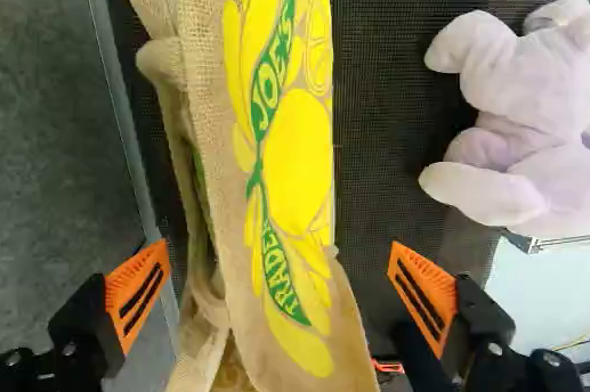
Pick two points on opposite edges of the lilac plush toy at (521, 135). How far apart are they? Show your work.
True size ≈ 24.5 cm
Endpoints: (511, 30), (532, 235)
Apparent size = √((532 − 511)² + (235 − 30)²) = 206 px
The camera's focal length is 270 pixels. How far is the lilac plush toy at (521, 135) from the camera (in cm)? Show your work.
Distance from the camera = focal length × true size / apparent size = 270 × 24.5 / 206 = 32.1 cm
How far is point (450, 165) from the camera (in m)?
0.37
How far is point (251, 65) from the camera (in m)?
0.18
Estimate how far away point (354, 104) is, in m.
0.41
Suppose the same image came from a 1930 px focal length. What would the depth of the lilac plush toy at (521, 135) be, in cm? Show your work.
Distance from the camera = focal length × true size / apparent size = 1930 × 24.5 / 206 = 229.5 cm
